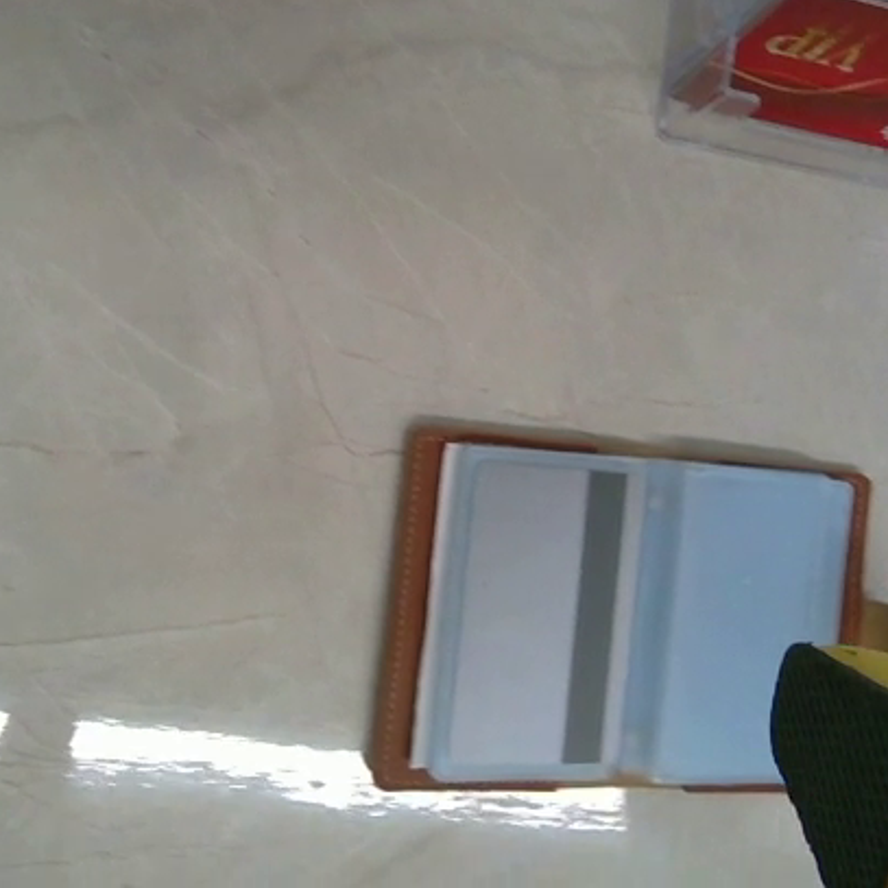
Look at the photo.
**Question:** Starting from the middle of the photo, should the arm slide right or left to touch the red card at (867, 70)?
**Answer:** Right

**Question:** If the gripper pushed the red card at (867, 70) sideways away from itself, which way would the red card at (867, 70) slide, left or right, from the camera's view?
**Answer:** Right

